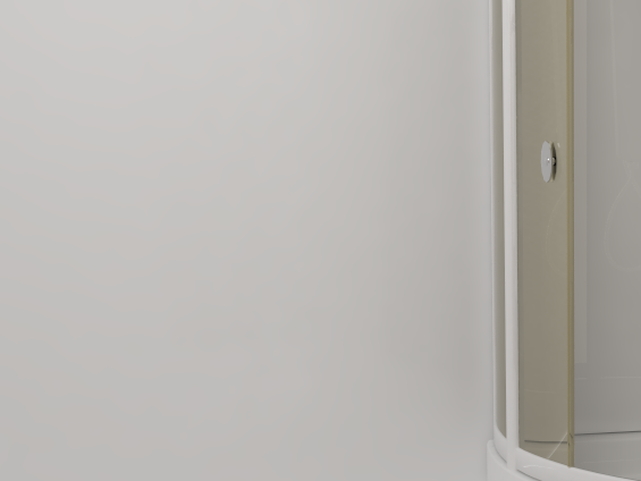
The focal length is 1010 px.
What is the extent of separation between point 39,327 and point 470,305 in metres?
1.36

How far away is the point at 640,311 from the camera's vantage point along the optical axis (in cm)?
323

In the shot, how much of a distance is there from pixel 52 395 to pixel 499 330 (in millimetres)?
1399

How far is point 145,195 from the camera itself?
3119 mm

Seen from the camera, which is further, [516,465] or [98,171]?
[98,171]

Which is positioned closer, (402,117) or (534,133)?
(534,133)

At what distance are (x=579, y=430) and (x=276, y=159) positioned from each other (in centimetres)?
131

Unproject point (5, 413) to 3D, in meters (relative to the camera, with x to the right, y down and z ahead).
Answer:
(-0.98, 0.54, 3.12)

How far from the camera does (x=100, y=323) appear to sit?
10.3 ft

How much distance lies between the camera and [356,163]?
3163 mm

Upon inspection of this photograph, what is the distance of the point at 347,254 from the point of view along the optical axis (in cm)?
318

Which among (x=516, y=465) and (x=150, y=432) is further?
(x=150, y=432)

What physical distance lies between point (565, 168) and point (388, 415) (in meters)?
1.04

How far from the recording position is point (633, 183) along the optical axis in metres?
3.21

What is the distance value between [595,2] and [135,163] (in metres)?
1.51

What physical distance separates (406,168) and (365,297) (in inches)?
16.8

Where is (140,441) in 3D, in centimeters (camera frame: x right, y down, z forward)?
(-57, 64, 316)

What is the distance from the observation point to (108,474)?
3157 mm

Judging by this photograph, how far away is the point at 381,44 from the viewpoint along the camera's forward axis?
315cm

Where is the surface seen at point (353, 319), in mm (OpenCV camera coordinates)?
(105, 251, 3189)

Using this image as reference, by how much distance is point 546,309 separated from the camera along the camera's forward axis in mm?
2715
